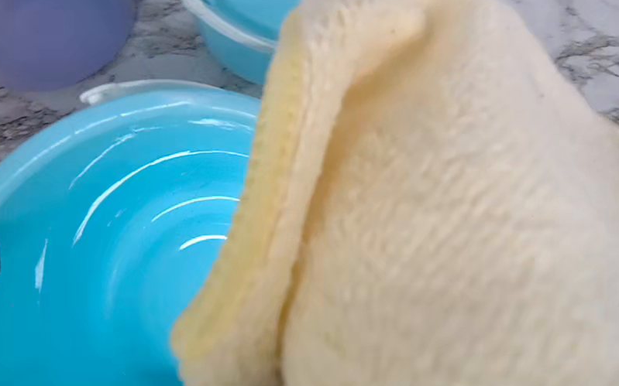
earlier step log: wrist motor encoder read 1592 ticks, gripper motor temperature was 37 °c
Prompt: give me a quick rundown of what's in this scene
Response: a pale yellow, fuzzy cloth fills most of the right side, close to the camera. to its left is a shiny bright blue bucket or bowl, with part of another blue container and something purple behind it. they're all on a grey and white marble-patterned surface.

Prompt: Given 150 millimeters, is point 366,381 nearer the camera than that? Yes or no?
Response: Yes.

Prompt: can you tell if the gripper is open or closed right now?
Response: no, the gripper's jaws can't be seen in this view, so i can't tell.

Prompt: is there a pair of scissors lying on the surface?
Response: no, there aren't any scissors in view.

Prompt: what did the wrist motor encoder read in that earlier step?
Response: 1592 ticks

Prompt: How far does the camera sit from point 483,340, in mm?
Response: 68 millimeters.

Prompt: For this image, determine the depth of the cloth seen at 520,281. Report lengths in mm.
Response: 69 millimeters.

